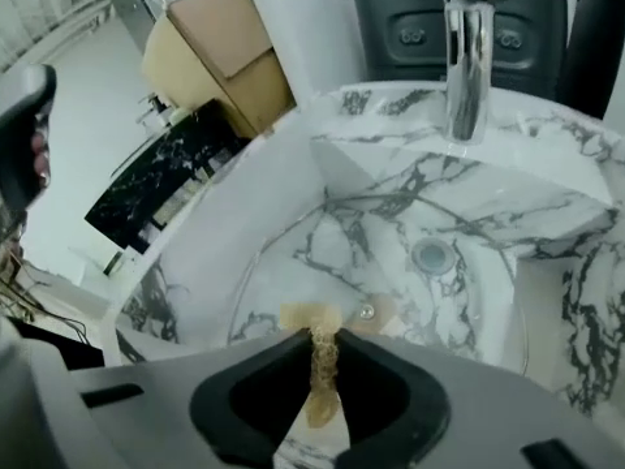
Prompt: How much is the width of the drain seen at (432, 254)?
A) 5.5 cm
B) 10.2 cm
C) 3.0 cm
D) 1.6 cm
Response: A) 5.5 cm

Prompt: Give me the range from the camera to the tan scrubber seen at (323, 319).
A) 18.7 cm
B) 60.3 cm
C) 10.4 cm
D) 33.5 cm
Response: C) 10.4 cm

